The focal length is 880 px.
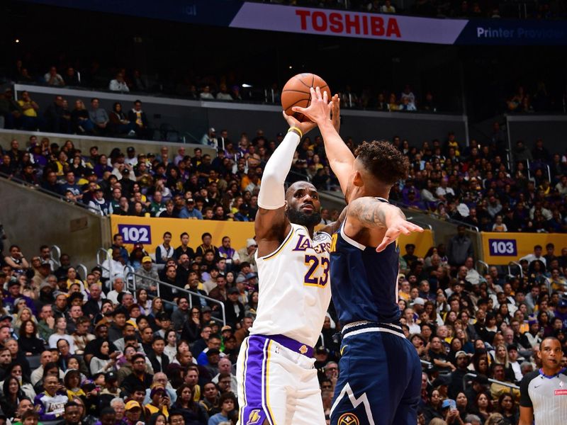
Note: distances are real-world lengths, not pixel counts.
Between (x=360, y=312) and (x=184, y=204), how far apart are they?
13188 mm

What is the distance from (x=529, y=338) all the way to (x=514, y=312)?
0.96m

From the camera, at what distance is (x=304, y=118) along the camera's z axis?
593 centimetres

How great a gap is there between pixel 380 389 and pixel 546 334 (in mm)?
13026

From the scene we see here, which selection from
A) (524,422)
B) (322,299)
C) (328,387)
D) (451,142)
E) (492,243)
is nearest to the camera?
(322,299)

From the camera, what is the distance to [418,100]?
29.1 metres

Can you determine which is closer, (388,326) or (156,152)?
(388,326)

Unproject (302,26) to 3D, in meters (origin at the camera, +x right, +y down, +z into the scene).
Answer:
(0.55, -5.27, 25.02)

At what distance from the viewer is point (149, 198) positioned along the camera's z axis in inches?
707

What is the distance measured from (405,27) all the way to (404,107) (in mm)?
2618

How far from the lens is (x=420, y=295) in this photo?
16844mm

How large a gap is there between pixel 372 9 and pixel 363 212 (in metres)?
22.7

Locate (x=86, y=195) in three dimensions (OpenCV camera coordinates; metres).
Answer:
(-3.75, -0.32, 16.86)

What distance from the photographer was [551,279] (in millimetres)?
19812

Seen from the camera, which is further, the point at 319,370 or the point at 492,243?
the point at 492,243

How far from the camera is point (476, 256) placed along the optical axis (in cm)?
2111

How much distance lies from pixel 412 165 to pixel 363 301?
1882cm

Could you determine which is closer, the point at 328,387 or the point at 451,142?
the point at 328,387

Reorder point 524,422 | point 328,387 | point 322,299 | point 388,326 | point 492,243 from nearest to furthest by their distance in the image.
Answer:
point 388,326
point 322,299
point 524,422
point 328,387
point 492,243

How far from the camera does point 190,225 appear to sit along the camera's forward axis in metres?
17.6

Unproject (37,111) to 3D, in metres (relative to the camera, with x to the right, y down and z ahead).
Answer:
(-5.85, -2.41, 21.06)

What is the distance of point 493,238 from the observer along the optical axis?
21375mm

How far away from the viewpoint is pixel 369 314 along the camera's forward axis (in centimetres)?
484
